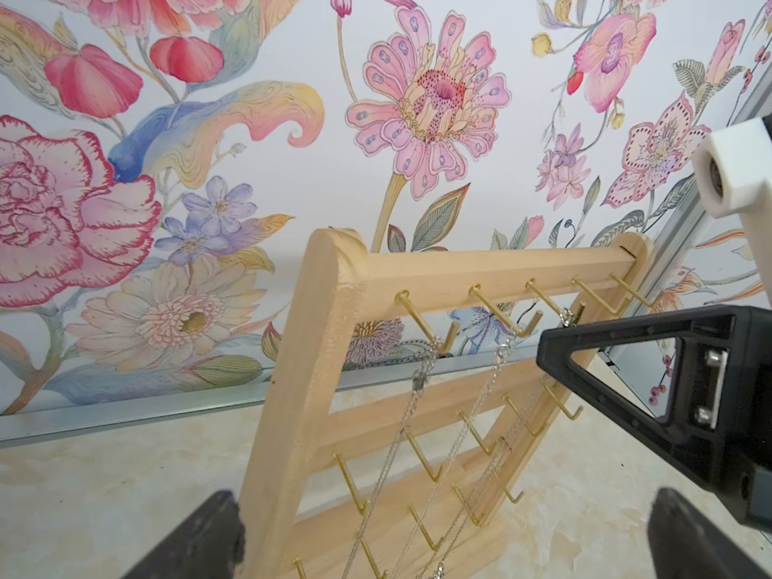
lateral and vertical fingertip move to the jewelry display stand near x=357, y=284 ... 1 in to the left and 1 in up.
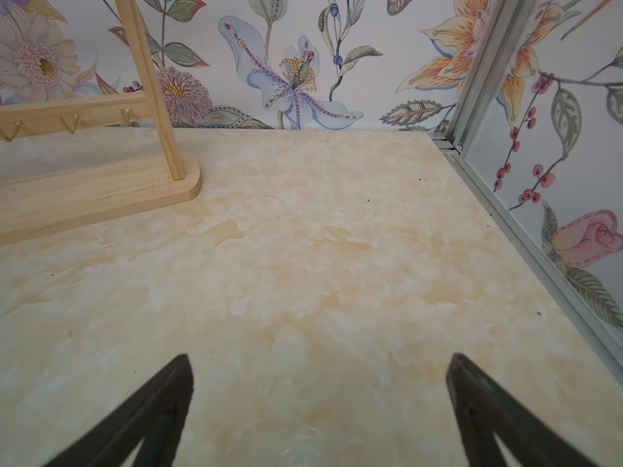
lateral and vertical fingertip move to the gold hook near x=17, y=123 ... 10 in to the left and 2 in up.
